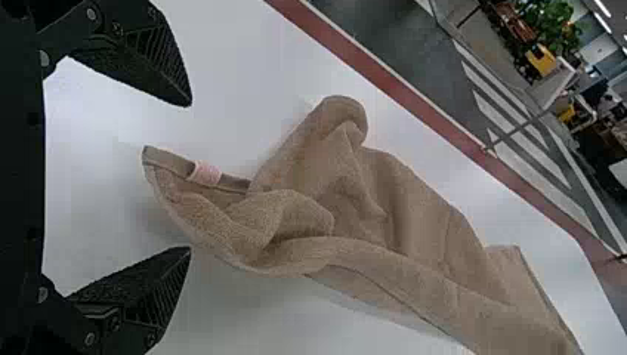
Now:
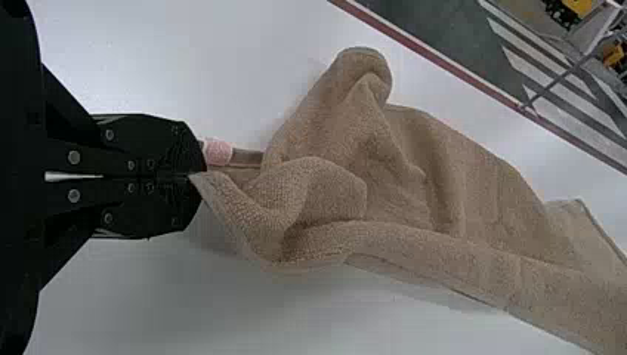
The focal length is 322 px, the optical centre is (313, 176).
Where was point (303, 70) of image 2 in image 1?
[292, 106]
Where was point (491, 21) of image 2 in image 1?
[465, 66]
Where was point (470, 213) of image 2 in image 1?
[423, 251]
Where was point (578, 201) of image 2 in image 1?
[516, 248]
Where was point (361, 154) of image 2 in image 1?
[332, 191]
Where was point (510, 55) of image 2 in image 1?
[480, 100]
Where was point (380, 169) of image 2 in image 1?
[350, 205]
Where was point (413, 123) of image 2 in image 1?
[380, 165]
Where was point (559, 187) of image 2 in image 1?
[502, 232]
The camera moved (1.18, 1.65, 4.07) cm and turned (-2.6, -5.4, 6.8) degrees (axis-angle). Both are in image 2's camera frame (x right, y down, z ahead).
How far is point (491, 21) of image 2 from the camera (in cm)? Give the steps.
In image 1: (465, 66)
Lens distortion: small
Corrected for the turn = (465, 66) rotated by (2.6, 5.4, -6.8) degrees = (491, 23)
Disparity in y = 23 - 21 = 2 px, too small to triangulate
Depth by eye ≈ 474.1 cm
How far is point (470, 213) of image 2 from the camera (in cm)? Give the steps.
In image 1: (423, 251)
Lens distortion: small
Corrected for the turn = (423, 251) rotated by (2.6, 5.4, -6.8) degrees = (465, 223)
Disparity in y = 223 - 213 = 10 px
Pixels from centre = 223 - 176 = 47 px
Depth = (focal length * move down - pixels from centre * move ahead) / disparity = (322 * 1.65 - 47 * 4.07) / 10 = (531.3 - 191.29) / 10 = 340.01 / 10 = 34.0 cm
